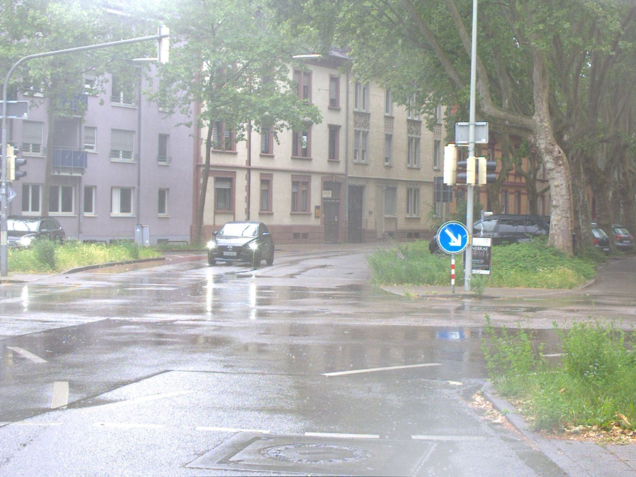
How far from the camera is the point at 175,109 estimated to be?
213 ft

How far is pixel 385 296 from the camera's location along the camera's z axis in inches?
1086

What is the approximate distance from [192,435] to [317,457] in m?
1.06

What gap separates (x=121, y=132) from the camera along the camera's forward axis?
66.7m

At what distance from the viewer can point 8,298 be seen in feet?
98.1

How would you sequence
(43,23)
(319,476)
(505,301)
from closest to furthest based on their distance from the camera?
1. (319,476)
2. (505,301)
3. (43,23)

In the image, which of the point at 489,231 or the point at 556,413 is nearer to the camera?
the point at 556,413

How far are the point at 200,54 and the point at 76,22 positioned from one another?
13.2 m

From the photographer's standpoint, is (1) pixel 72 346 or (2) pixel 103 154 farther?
(2) pixel 103 154

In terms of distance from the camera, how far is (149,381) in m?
11.6

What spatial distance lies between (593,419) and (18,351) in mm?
22041

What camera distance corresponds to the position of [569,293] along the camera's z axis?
3000cm

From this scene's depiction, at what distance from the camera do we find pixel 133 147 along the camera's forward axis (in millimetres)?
67782

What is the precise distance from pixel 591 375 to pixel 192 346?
5.12 meters

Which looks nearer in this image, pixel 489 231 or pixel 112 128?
pixel 489 231

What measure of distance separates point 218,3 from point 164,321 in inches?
1997

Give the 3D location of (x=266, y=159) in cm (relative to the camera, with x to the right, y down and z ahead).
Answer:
(-295, -447, 7778)

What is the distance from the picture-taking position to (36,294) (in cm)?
3010

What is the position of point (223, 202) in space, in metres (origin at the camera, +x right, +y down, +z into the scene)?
(-5.12, -1.96, 74.06)

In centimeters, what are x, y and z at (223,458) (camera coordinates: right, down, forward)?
(-58, 134, 835)

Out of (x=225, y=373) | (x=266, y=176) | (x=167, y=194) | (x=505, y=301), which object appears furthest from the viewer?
(x=266, y=176)

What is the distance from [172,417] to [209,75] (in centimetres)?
5663

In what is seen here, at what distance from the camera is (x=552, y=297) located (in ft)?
89.8
